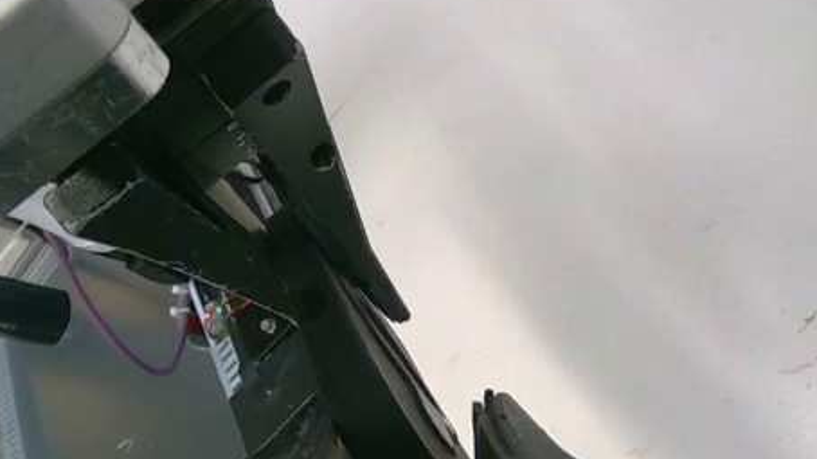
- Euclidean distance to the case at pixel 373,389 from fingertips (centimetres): 1.6
